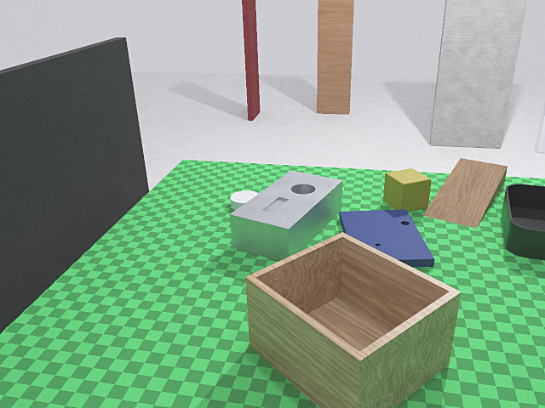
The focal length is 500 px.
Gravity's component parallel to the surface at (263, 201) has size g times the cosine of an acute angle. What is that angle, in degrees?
90 degrees

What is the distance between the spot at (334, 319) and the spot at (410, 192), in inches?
12.2 in

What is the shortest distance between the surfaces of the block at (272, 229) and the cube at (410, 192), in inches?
3.1 in

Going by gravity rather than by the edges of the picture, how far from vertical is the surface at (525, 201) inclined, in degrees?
0 degrees

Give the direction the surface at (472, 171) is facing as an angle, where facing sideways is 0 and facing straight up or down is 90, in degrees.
81 degrees

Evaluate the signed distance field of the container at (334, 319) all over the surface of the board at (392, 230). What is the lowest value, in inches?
2.4 in

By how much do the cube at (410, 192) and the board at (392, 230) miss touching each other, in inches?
0.3 in

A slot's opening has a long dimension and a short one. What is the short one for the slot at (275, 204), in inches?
0.7 in

